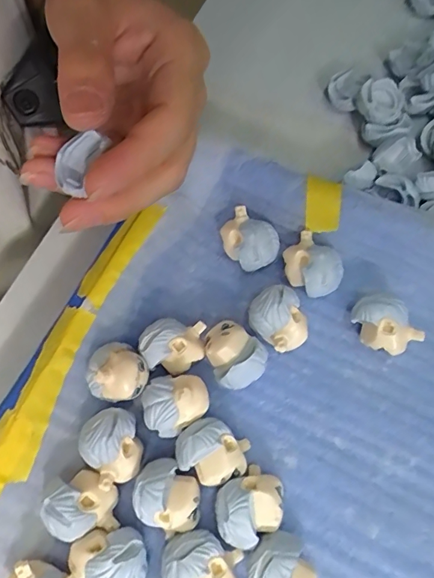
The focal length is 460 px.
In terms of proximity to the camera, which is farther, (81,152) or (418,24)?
(418,24)

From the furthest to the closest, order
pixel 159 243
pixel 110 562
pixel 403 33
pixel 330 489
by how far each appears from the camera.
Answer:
1. pixel 403 33
2. pixel 159 243
3. pixel 330 489
4. pixel 110 562

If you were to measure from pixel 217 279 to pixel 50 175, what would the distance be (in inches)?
3.56

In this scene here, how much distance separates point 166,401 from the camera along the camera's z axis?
0.589 feet

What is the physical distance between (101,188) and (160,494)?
0.110m

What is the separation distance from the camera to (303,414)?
7.78 inches

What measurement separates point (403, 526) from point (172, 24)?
0.212m

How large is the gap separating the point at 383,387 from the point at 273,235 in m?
0.083

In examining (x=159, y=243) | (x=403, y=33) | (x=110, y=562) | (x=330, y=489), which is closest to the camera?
(x=110, y=562)

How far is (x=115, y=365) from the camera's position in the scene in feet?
0.586

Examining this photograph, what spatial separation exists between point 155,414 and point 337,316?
9.3 cm

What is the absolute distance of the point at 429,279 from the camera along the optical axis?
0.672ft

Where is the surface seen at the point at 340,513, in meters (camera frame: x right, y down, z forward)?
(0.049, 0.090, 0.182)

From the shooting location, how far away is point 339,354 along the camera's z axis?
0.205 m

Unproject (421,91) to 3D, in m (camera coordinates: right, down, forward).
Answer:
(0.107, -0.104, 0.240)

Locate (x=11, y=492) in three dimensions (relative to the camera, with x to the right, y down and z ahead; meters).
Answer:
(-0.080, 0.079, 0.178)

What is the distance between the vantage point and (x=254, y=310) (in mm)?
199

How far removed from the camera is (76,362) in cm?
18.9

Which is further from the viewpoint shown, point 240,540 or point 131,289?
point 131,289

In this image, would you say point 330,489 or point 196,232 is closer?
point 330,489

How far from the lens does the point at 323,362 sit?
0.669 ft

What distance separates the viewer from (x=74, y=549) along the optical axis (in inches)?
6.61
